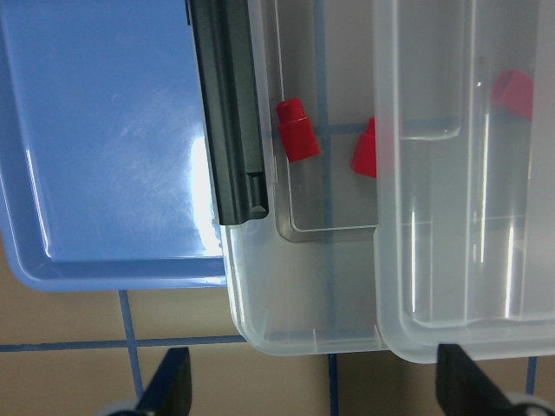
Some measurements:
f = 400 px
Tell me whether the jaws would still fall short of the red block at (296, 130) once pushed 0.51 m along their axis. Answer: No.
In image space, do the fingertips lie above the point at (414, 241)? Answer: No.
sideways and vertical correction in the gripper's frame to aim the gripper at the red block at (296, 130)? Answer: 0.001 m right, then 0.106 m up.
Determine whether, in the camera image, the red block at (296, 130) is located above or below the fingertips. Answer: Above.
